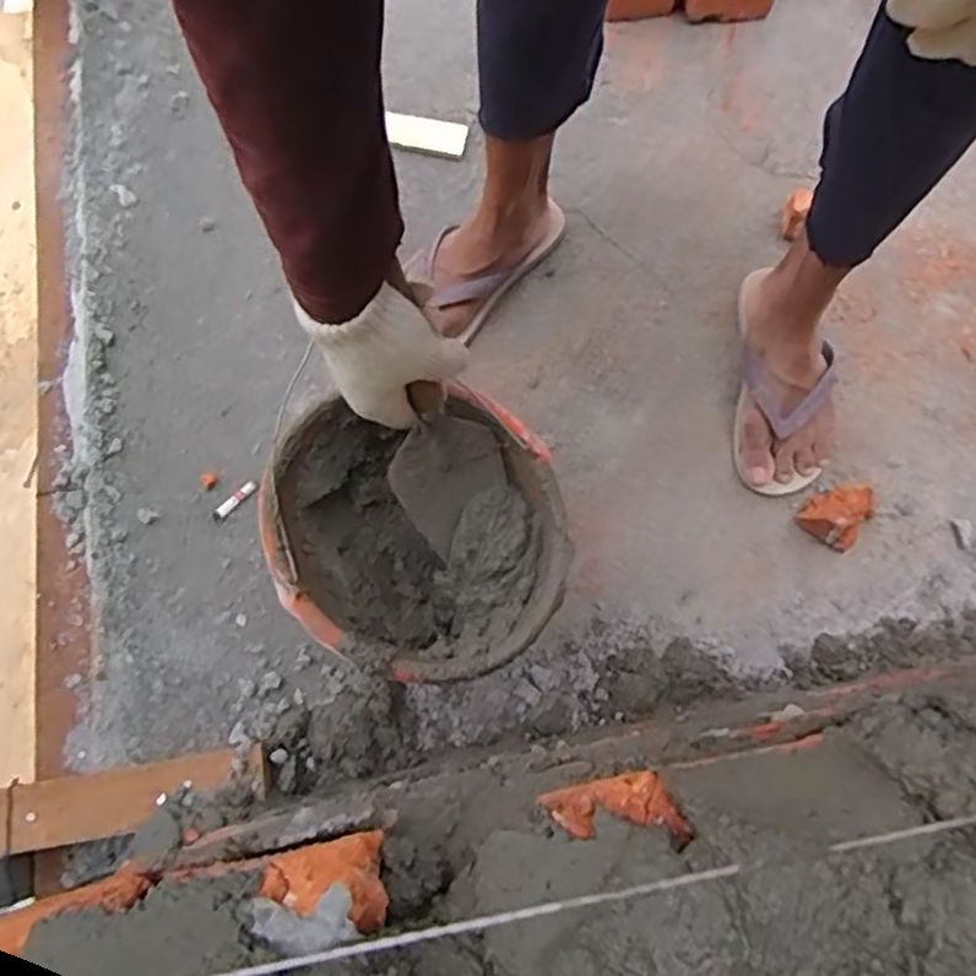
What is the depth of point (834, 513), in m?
0.736
